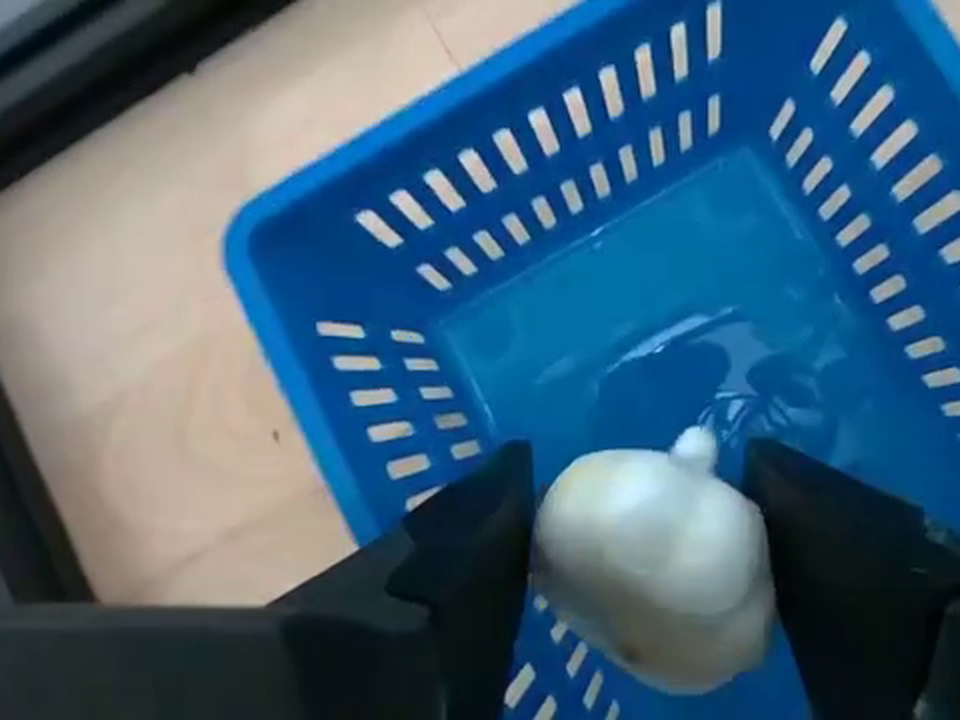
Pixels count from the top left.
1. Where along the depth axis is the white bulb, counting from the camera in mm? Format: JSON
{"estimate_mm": 83}
